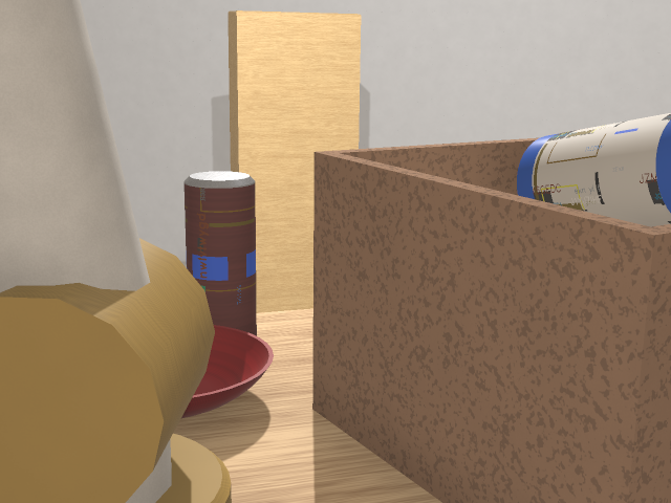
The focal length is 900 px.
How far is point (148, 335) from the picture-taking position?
1.204ft

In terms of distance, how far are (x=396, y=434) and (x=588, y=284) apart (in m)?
0.18

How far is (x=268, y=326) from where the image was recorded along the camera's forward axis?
75.6 centimetres

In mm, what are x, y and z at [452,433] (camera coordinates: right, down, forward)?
(60, 94, 460)

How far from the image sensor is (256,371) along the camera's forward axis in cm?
60.7

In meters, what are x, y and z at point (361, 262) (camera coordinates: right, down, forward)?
(0.015, 0.006, 0.518)

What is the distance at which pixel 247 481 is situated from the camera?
1.630 ft

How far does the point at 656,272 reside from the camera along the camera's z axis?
34.0cm

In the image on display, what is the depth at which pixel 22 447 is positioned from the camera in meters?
0.36

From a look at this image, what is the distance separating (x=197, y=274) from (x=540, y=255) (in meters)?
0.35

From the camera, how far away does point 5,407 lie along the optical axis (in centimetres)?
35.7

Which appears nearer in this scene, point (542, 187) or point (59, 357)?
point (59, 357)

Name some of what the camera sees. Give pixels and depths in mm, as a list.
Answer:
- can (223,244): 668 mm
- bottle (668,167): 488 mm

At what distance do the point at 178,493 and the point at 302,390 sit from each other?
8.43 inches

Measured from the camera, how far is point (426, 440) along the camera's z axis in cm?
48.2

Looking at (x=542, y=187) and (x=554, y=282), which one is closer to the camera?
(x=554, y=282)

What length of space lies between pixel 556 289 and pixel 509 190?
25.1 cm
